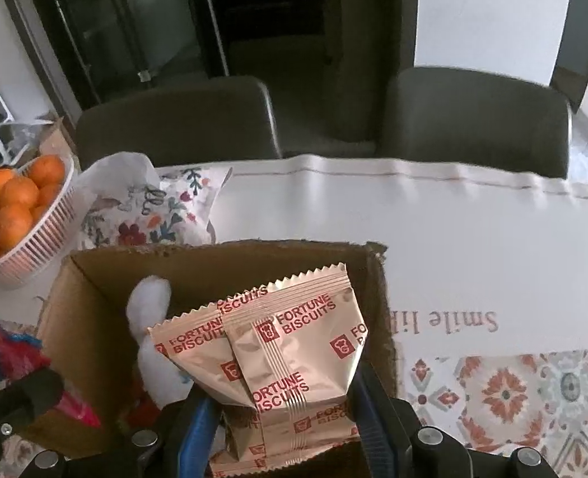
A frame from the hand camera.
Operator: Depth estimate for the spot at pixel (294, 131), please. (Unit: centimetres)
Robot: approximately 168.3 centimetres
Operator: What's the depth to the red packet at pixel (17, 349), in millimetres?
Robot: approximately 115 millimetres
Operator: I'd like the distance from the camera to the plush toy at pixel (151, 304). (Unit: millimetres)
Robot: approximately 230 millimetres
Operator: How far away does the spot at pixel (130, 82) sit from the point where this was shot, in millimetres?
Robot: approximately 1345 millimetres
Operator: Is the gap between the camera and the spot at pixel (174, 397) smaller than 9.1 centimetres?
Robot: nope
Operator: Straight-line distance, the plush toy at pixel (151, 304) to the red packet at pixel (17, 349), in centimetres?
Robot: approximately 11.8 centimetres
